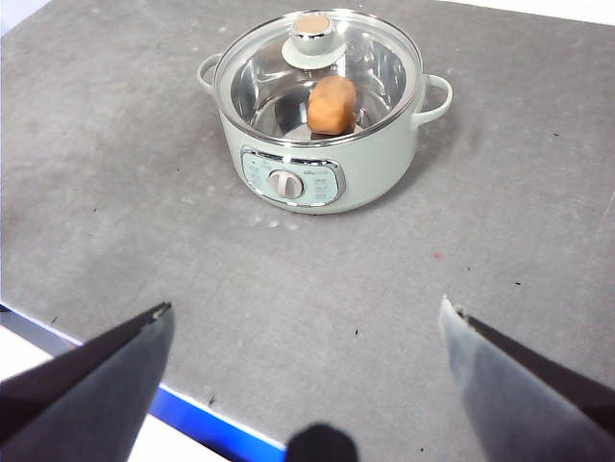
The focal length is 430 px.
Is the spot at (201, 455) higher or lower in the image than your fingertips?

The spot at (201, 455) is lower in the image.

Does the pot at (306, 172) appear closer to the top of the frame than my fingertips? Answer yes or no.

Yes.

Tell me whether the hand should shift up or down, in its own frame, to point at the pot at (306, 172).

For pointing at the pot at (306, 172), the required vertical shift in the gripper's own frame is down.

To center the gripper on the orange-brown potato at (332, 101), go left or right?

I'm going with right.

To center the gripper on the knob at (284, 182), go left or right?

I'm going with left.

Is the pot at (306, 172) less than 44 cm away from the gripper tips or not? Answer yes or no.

yes

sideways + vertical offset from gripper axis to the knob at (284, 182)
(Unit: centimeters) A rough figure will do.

The gripper should go 3 cm left and 5 cm down.

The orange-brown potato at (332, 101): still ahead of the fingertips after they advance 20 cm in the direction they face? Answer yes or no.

yes

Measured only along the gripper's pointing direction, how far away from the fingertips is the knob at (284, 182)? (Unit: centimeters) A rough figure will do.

33 cm.

